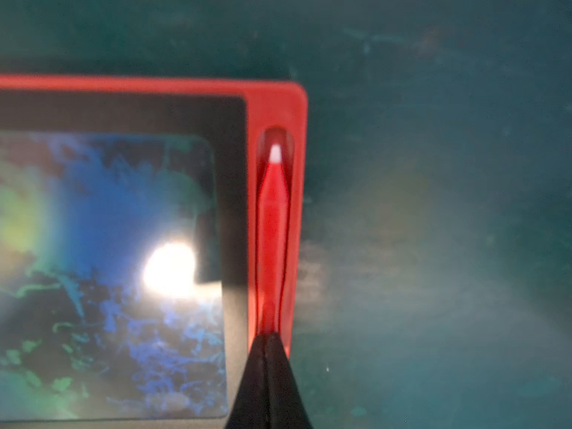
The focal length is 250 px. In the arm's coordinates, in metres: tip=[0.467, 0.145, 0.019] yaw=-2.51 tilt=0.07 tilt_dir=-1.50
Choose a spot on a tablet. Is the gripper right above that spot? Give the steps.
Tablet: at (80, 188)
Going straight down, the gripper lands at: (262, 343)
Offset right in the image ~ -0.053 m
Offset up in the image ~ 0.060 m
Image right, in the arm's axes = (cos(yaw), sin(yaw)) = (cos(-2.51), sin(-2.51)) = (-0.807, -0.590)
Image up, in the arm's axes = (-sin(yaw), cos(yaw)) = (0.590, -0.807)
Move = offset right * image right + offset up * image up = -0.053 * (-0.807, -0.590) + 0.060 * (0.590, -0.807) = (0.078, -0.017) m
New position = tip + move = (0.467, 0.145) + (0.078, -0.017) = (0.545, 0.128) m
Length of the move = sqrt(0.078**2 + (-0.017)**2) = 0.080 m
Lined up (within 0.02 m)? 0.080 >= 0.02, so no
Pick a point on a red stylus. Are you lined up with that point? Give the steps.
Red stylus: at (272, 221)
Going straight down, the gripper lands at: (262, 343)
Offset right in the image ~ 0.002 m
Offset up in the image ~ 0.052 m
Image right, in the arm's axes = (cos(yaw), sin(yaw)) = (cos(-2.51), sin(-2.51)) = (-0.807, -0.590)
Image up, in the arm's axes = (-sin(yaw), cos(yaw)) = (0.590, -0.807)
Move = offset right * image right + offset up * image up = 0.002 * (-0.807, -0.590) + 0.052 * (0.590, -0.807) = (0.029, -0.043) m
New position = tip + move = (0.467, 0.145) + (0.029, -0.043) = (0.496, 0.102) m
Length of the move = sqrt(0.029**2 + (-0.043)**2) = 0.052 m
Lined up (within 0.02 m)? 0.052 >= 0.02, so no
